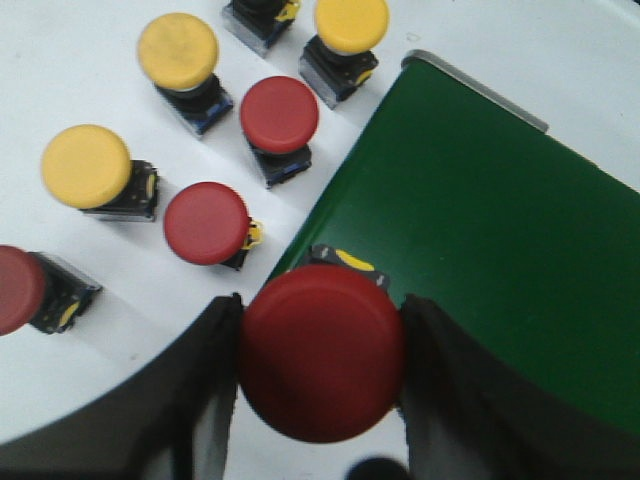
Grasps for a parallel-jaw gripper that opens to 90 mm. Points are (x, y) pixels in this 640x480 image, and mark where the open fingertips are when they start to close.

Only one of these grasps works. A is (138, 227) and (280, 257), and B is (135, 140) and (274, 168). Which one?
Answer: A

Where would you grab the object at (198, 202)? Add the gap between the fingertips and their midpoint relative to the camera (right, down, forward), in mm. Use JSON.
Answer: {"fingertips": [[163, 270], [260, 193]], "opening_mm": 62, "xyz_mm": [-55, 7, 250]}

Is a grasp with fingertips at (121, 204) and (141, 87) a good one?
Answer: No

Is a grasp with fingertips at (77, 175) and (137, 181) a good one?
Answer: No

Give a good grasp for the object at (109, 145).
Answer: [[65, 229], [146, 135]]

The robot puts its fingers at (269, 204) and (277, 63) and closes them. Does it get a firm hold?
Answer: Yes

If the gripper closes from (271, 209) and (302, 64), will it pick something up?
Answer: Yes

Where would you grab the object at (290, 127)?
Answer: [[221, 128], [335, 136]]

